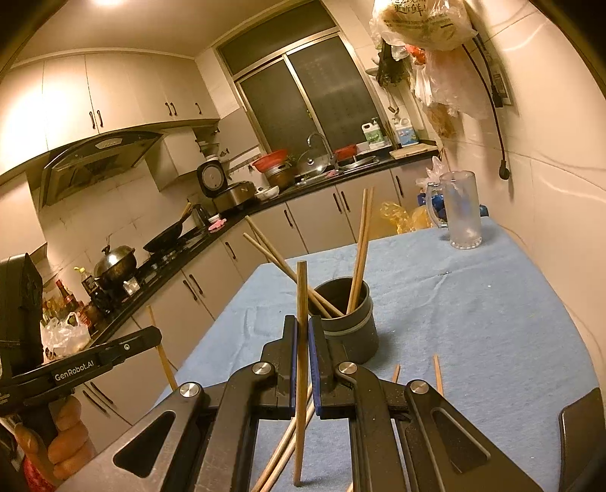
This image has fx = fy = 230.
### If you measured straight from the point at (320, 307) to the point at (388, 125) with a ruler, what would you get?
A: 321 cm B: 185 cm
B

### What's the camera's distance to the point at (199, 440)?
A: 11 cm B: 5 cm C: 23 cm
B

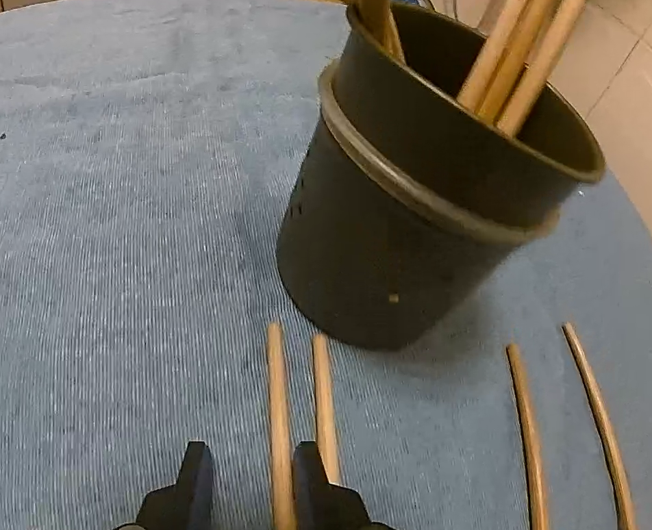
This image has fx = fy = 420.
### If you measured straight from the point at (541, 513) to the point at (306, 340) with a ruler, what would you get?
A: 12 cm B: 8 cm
A

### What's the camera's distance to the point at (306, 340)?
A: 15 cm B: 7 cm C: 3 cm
A

